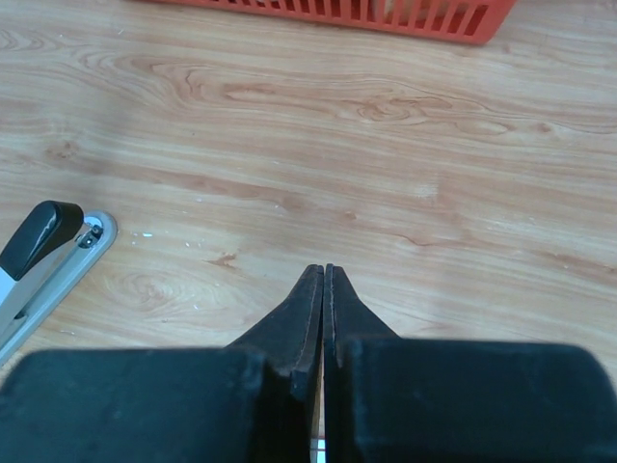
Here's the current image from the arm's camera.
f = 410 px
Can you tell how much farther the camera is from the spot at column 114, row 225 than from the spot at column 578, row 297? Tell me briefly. Close to 5.8 centimeters.
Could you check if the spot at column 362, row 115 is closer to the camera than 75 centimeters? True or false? True
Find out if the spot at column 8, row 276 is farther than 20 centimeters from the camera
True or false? True
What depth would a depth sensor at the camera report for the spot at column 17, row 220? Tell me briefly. Its depth is about 38.2 centimeters.
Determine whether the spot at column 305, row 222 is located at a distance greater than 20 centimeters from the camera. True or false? True
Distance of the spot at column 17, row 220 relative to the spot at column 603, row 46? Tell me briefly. 55.0 centimeters or so.
